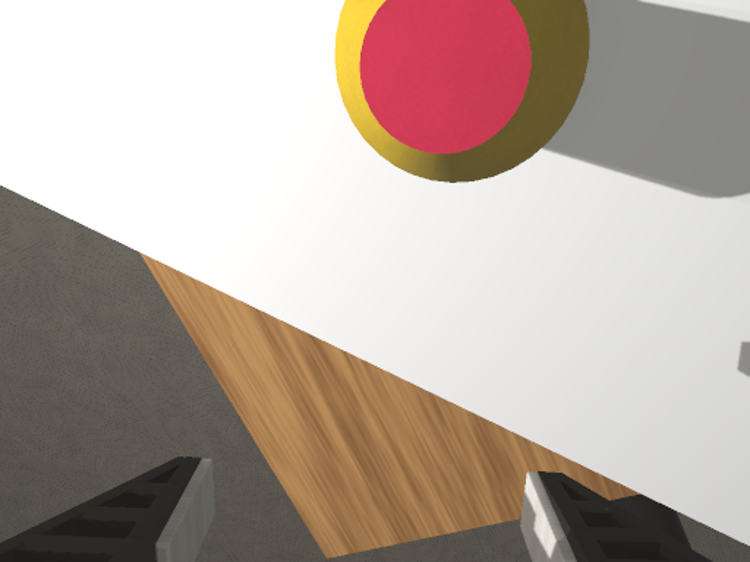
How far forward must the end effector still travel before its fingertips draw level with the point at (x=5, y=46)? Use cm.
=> Approx. 23.0 centimeters.
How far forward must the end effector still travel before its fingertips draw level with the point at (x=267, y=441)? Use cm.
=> Approx. 24.4 centimeters.
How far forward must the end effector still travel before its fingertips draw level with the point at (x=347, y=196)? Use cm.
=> Approx. 21.0 centimeters.
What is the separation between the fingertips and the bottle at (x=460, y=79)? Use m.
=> Approx. 0.084 meters.
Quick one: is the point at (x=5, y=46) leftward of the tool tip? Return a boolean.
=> True
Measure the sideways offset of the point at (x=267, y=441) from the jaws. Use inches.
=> 3.0 inches left.
